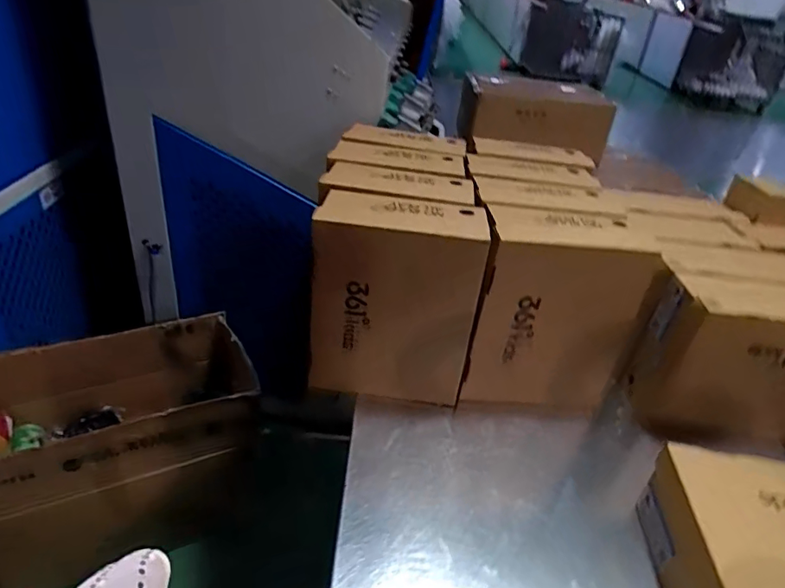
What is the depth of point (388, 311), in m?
0.788
